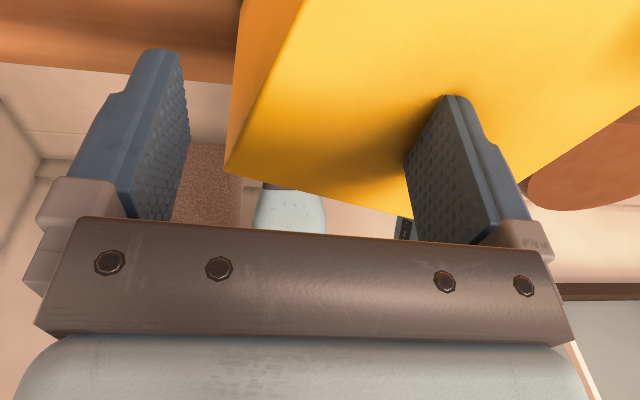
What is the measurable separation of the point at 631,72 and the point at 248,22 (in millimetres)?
157

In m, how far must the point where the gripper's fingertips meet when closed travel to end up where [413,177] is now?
0.046

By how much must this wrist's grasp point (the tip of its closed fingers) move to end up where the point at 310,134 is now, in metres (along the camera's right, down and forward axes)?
(0.000, 0.005, 0.004)

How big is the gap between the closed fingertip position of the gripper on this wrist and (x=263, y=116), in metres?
0.017

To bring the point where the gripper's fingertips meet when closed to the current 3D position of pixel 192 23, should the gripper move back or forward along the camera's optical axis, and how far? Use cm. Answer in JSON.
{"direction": "forward", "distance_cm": 9.7}

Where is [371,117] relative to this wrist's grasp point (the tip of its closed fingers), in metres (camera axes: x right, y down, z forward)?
(0.022, 0.000, -0.001)

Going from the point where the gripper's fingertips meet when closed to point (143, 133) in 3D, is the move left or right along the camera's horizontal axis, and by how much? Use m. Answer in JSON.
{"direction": "left", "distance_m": 0.039}

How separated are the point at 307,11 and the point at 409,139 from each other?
0.064 metres

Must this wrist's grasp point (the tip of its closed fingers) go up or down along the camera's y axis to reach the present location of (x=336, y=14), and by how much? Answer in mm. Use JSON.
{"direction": "up", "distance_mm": 20}

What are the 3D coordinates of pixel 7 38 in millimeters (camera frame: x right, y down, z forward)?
(-198, -103, 224)

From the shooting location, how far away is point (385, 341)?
0.208ft

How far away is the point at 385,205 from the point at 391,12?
0.319 ft

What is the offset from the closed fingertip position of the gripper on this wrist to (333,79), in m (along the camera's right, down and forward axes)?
(0.008, -0.009, -0.015)

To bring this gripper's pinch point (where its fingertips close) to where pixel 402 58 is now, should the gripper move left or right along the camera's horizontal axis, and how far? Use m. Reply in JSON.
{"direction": "right", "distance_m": 0.029}

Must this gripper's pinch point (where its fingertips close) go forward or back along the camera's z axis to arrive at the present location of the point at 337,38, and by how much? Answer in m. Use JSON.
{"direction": "back", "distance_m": 0.027}

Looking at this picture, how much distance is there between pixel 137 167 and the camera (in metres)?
0.079

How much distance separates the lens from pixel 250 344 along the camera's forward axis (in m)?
0.057

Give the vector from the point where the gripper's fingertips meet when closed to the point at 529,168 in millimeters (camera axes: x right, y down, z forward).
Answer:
(98, 16, 31)

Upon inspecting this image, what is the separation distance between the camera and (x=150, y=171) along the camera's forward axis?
0.284 feet

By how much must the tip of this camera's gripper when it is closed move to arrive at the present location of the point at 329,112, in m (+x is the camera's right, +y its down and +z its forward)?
(0.007, -0.001, -0.004)
